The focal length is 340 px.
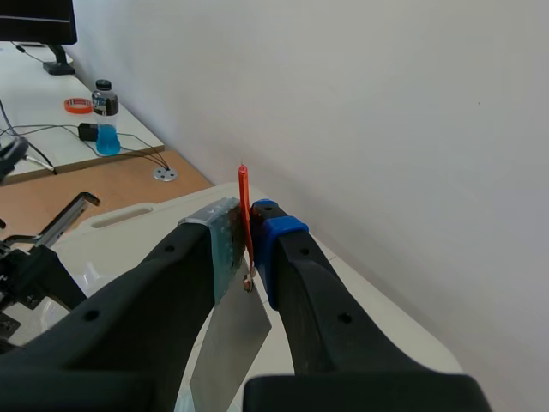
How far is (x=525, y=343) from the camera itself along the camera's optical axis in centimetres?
56.1

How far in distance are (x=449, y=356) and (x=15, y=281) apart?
0.547m

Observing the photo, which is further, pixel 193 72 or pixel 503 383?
pixel 193 72

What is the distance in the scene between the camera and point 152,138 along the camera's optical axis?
1.160m

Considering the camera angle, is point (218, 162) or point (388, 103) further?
point (218, 162)

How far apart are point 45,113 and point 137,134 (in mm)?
310

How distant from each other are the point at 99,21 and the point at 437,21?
4.012 feet

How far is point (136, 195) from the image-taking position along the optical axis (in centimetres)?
93.5

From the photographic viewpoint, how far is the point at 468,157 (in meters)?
0.536

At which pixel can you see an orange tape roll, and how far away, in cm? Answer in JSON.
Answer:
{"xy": [78, 105], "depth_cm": 120.4}

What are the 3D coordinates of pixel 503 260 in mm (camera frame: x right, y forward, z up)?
(369, 547, -93)

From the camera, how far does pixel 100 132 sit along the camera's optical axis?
101.6 centimetres

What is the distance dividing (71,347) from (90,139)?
1169 millimetres

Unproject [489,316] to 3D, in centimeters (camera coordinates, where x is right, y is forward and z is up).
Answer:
(37.4, 59.1, -20.0)

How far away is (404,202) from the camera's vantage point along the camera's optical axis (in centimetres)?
63.8

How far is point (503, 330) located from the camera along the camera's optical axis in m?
0.582

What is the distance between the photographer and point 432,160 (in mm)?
577

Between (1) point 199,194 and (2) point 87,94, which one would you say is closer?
(1) point 199,194

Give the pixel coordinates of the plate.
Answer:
(229, 348)
